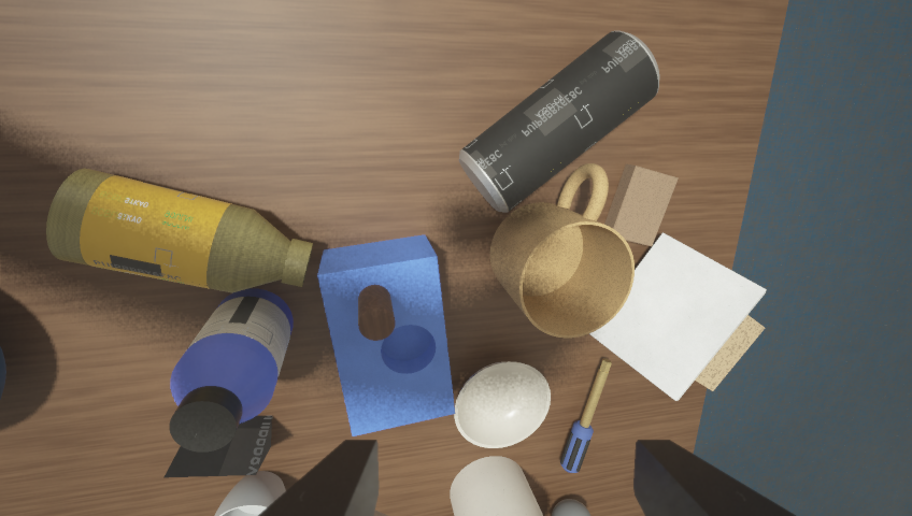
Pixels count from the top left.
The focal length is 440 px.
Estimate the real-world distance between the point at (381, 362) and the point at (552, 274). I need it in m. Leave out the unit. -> 0.155
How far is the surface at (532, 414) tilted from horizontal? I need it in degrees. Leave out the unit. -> 58
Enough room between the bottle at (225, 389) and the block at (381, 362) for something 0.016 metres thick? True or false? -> True.
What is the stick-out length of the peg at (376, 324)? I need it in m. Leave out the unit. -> 0.036
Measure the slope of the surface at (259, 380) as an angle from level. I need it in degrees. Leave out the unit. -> 59
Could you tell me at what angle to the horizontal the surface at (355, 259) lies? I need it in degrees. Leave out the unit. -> 90
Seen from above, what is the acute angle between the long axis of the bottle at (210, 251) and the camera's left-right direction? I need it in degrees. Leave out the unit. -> 18
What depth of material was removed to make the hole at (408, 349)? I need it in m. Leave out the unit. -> 0.017
